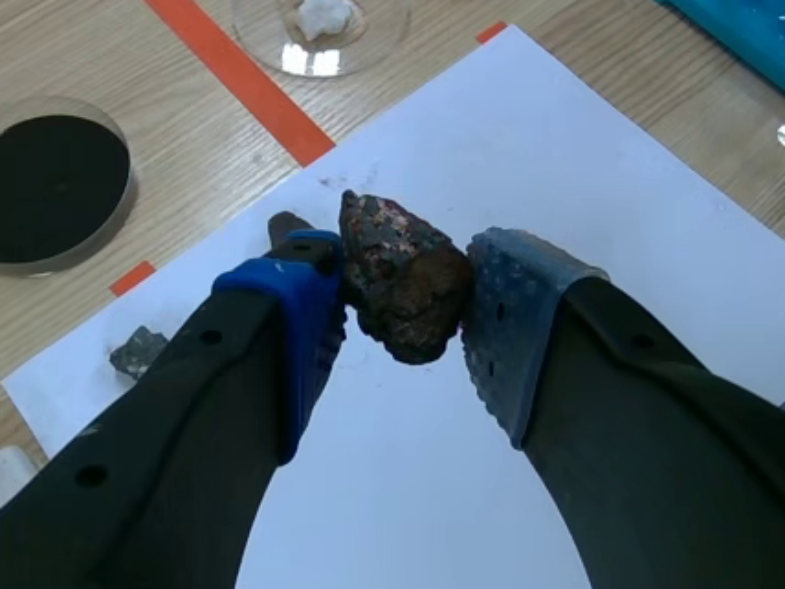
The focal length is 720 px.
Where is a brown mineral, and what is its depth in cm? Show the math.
Position in the image: (400, 287)
Endpoints: (342, 246), (459, 321)
Size in the image = sqrt((459 - 342)**2 + (321 - 246)**2) = 139 px
Actual size ~ 2.6 cm
Distance = focal length * actual size / size in the image = 720 * 2.6 / 139 = 13.5 cm
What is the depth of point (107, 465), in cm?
7.7
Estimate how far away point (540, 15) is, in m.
0.374
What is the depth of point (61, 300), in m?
0.305
